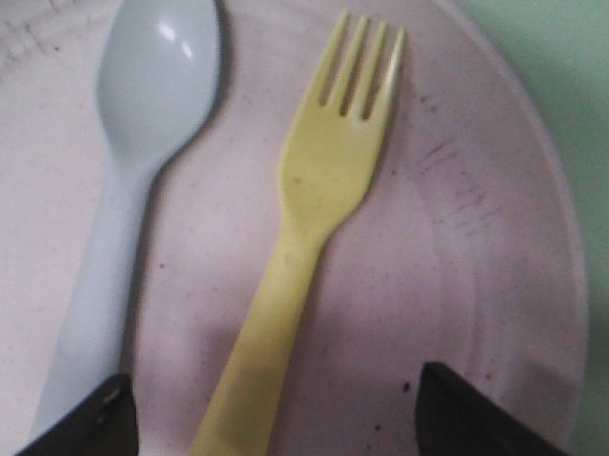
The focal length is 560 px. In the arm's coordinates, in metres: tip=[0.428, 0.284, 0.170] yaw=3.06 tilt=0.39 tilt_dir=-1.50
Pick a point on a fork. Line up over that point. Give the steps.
Fork: pixel (335, 142)
Going straight down, the gripper lands at: (296, 374)
Offset right in the picture ~ 0.013 m
Offset up in the picture ~ 0.064 m
Picture right, in the arm's axes = (cos(yaw), sin(yaw)) = (cos(3.06), sin(3.06)) = (-0.997, 0.082)
Picture up, in the arm's axes = (-sin(yaw), cos(yaw)) = (-0.082, -0.997)
Move = offset right * picture right + offset up * picture up = 0.013 * (-0.997, 0.082) + 0.064 * (-0.082, -0.997) = (-0.018, -0.063) m
New position = tip + move = (0.428, 0.284) + (-0.018, -0.063) = (0.410, 0.221) m
Distance to move = sqrt((-0.018)**2 + (-0.063)**2) = 0.066 m
Lined up already (within 0.02 m)? 0.066 >= 0.02, so no
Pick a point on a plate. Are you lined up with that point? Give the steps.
Plate: pixel (455, 267)
Going straight down, the gripper lands at: (296, 374)
Offset right in the picture ~ 0.046 m
Offset up in the picture ~ 0.030 m
Picture right, in the arm's axes = (cos(yaw), sin(yaw)) = (cos(3.06), sin(3.06)) = (-0.997, 0.082)
Picture up, in the arm's axes = (-sin(yaw), cos(yaw)) = (-0.082, -0.997)
Move = offset right * picture right + offset up * picture up = 0.046 * (-0.997, 0.082) + 0.030 * (-0.082, -0.997) = (-0.048, -0.026) m
New position = tip + move = (0.428, 0.284) + (-0.048, -0.026) = (0.380, 0.258) m
Distance to move = sqrt((-0.048)**2 + (-0.026)**2) = 0.055 m
Lined up (within 0.02 m)? 0.055 >= 0.02, so no
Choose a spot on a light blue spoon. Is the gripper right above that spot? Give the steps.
Light blue spoon: pixel (160, 61)
Going straight down, the gripper lands at: (296, 374)
Offset right in the picture ~ -0.033 m
Offset up in the picture ~ 0.087 m
Picture right, in the arm's axes = (cos(yaw), sin(yaw)) = (cos(3.06), sin(3.06)) = (-0.997, 0.082)
Picture up, in the arm's axes = (-sin(yaw), cos(yaw)) = (-0.082, -0.997)
Move = offset right * picture right + offset up * picture up = -0.033 * (-0.997, 0.082) + 0.087 * (-0.082, -0.997) = (0.026, -0.089) m
New position = tip + move = (0.428, 0.284) + (0.026, -0.089) = (0.454, 0.195) m
Distance to move = sqrt(0.026**2 + (-0.089)**2) = 0.093 m
Lined up (within 0.02 m)? 0.093 >= 0.02, so no
